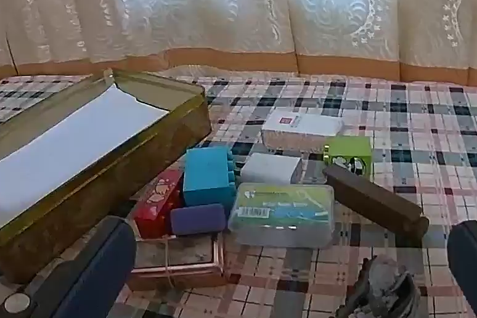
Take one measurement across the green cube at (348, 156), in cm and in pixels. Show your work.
Actual size ≈ 4.2 cm
Endpoints: (323, 155), (371, 157)
Size in the image = √((371 − 323)² + (157 − 155)²) = 48 px
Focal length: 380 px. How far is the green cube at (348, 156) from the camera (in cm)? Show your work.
Distance = focal length × actual size ÷ size in the image = 380 × 4.2 ÷ 48 = 33.2 cm
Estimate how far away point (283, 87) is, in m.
0.53
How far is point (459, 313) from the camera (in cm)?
20.7
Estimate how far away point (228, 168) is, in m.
0.33
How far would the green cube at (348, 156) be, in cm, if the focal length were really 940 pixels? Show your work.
Distance = focal length × actual size ÷ size in the image = 940 × 4.2 ÷ 48 = 82.2 cm
